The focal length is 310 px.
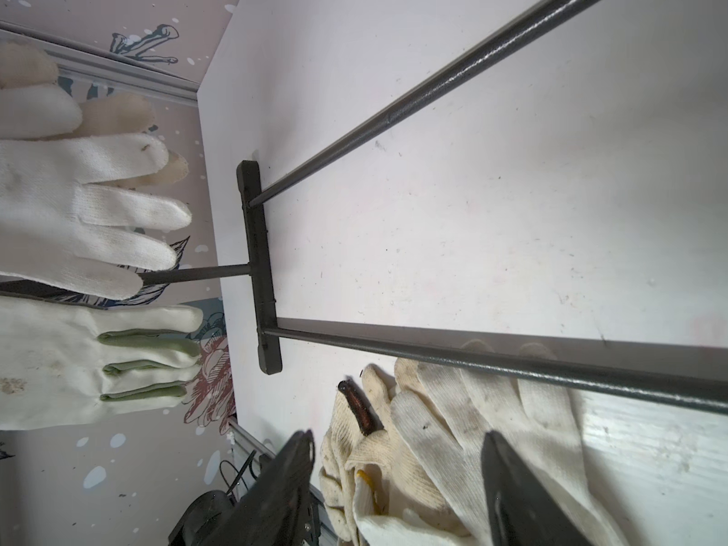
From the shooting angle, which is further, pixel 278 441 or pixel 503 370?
pixel 278 441

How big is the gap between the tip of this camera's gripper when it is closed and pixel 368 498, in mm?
234

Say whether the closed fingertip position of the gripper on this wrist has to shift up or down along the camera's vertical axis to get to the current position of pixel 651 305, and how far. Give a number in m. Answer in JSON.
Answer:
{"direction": "up", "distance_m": 0.034}

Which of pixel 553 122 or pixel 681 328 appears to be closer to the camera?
pixel 681 328

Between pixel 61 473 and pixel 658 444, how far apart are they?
87.9 centimetres

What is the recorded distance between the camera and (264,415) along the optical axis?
59.4 cm

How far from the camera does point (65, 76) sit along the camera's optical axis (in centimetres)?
64.7

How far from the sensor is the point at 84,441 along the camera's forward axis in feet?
2.094

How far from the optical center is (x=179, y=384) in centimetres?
31.8

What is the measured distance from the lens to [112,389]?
290 millimetres

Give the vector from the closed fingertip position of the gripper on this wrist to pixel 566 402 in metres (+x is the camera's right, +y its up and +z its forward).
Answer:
(0.109, -0.021, 0.075)

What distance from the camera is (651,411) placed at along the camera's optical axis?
0.482 feet

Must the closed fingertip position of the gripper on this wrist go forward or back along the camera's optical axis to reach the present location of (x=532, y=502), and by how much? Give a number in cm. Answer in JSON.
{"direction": "back", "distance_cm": 3.1}

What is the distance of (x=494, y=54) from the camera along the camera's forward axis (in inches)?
7.39

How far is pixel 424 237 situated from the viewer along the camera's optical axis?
0.253 meters

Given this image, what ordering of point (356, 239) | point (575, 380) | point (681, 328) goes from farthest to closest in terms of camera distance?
point (356, 239)
point (575, 380)
point (681, 328)

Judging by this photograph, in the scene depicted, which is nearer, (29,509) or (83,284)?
(83,284)

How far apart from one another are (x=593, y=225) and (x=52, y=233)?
35.5 centimetres

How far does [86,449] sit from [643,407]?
2.833 ft

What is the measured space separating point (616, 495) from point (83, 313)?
39.4 cm

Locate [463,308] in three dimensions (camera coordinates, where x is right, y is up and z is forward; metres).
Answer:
(0.078, -0.025, 0.231)

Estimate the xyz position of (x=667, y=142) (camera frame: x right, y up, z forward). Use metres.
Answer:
(0.145, 0.058, 0.132)

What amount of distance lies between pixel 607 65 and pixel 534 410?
18.5cm

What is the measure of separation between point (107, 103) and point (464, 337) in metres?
0.303

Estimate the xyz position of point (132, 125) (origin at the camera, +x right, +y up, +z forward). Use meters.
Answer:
(-0.167, 0.100, 0.239)

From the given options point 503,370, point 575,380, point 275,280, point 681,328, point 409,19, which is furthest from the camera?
point 275,280

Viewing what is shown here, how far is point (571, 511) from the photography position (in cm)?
17.2
